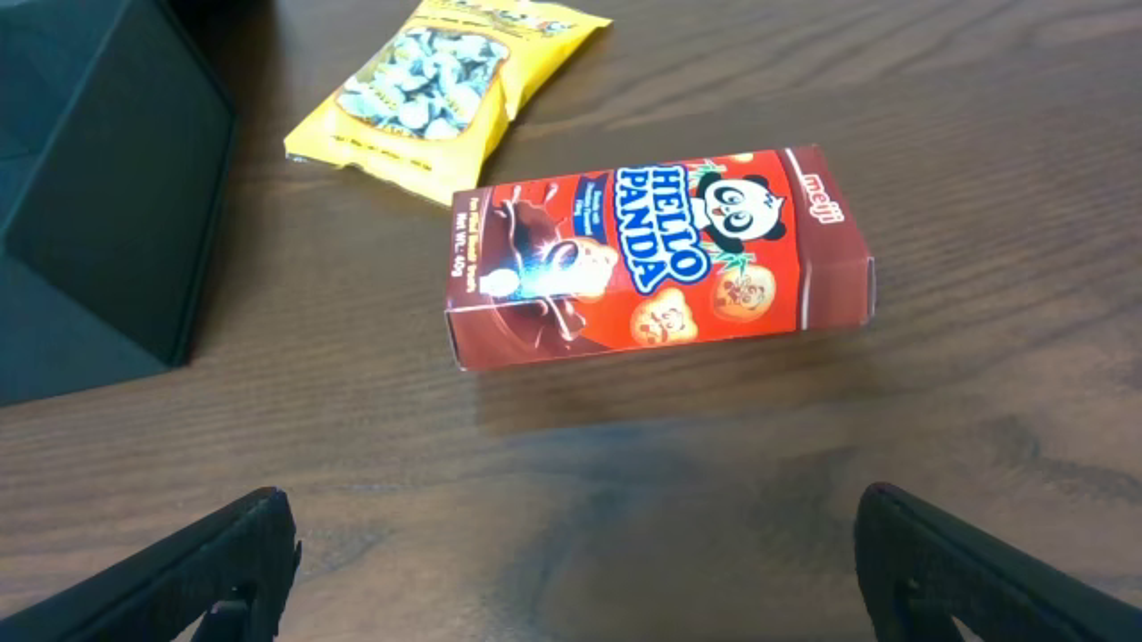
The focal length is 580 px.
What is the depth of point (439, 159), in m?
0.271
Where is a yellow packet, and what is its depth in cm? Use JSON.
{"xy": [411, 123], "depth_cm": 27.9}
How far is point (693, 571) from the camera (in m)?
0.177
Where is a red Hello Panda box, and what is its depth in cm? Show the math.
Position in the image: (687, 250)
Edges: (448, 280), (859, 233)
Span in pixels = √((859 - 448)² + (280 - 233)²) = 414 px
Actual span ≈ 13.7 cm
Distance = focal length · actual span / span in pixels = 580 · 13.7 / 414 = 19.2 cm
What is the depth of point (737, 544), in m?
0.180
